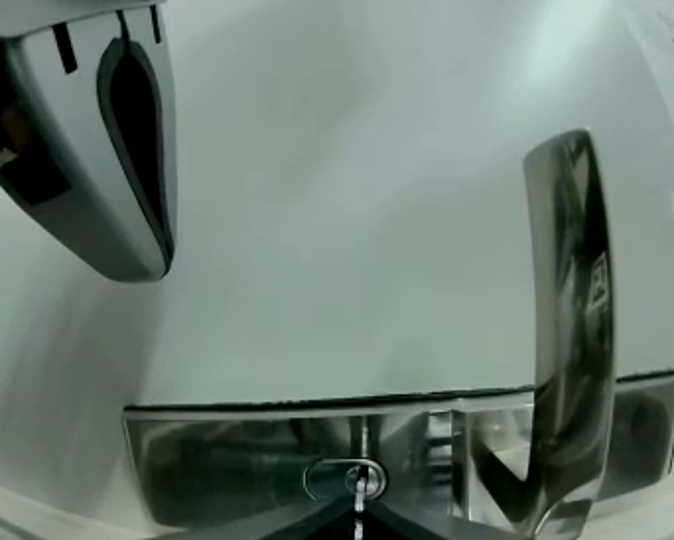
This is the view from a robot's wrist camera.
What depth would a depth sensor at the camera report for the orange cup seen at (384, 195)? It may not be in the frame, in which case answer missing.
missing

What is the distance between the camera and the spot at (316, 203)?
15.5 centimetres.

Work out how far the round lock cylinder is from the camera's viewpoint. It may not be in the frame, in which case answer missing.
11.2 centimetres.

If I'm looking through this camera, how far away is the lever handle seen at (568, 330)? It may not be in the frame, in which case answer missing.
7.0 centimetres.

